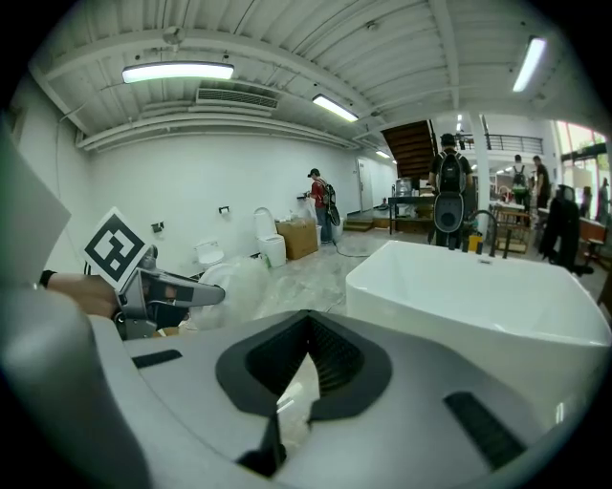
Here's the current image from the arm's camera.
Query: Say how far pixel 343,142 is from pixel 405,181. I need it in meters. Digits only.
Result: 2.142
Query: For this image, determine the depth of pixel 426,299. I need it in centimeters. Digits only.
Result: 87.6
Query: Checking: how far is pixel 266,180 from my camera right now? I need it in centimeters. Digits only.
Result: 270.3
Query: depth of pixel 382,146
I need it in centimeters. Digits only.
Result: 411.2
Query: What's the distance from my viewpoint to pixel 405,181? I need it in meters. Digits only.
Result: 3.604
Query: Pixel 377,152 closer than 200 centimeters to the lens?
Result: no
